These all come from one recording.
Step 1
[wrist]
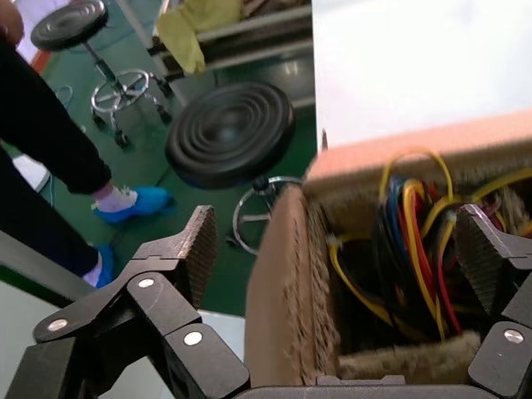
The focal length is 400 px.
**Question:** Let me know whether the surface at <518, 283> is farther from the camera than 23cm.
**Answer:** No.

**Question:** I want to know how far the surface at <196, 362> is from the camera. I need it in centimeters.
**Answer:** 7.9

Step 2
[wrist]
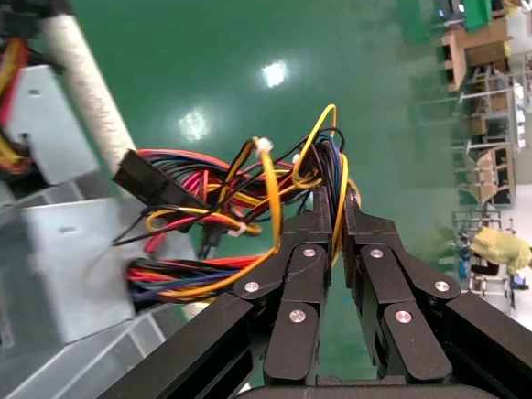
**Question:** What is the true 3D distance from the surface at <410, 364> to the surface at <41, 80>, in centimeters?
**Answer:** 24.9

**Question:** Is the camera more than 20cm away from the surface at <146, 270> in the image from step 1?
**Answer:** No.

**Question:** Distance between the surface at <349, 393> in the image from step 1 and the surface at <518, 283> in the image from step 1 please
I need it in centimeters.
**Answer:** 6.9

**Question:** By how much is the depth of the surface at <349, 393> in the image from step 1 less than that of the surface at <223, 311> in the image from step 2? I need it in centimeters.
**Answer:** 3.1

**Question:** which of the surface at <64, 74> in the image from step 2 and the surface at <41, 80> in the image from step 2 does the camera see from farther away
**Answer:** surface at <64, 74> in the image from step 2

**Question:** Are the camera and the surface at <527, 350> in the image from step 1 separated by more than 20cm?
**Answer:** No.

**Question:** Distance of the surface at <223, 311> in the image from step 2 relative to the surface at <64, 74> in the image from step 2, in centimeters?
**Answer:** 32.5

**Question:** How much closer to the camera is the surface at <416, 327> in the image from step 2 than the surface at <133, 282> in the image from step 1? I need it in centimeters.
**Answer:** 2.4

